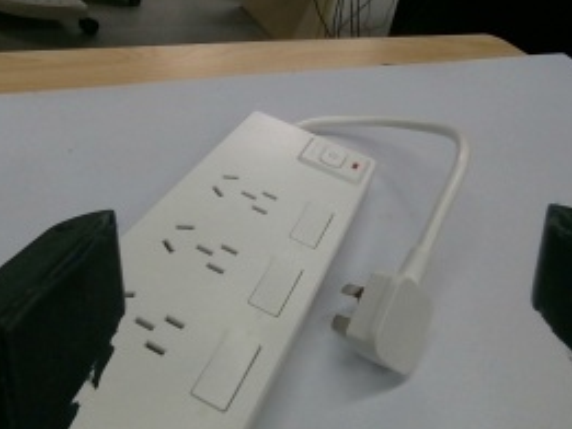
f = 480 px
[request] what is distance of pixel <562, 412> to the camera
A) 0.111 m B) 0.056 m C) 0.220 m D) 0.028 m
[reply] C
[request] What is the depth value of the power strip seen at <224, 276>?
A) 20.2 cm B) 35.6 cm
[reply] A
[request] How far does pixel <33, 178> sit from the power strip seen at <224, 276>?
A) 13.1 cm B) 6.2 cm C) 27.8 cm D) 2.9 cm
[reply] A
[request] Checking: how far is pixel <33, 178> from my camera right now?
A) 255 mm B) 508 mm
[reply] A
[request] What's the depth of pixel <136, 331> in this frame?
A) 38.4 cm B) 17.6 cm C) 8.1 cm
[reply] B
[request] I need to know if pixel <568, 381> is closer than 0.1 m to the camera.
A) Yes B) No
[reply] B
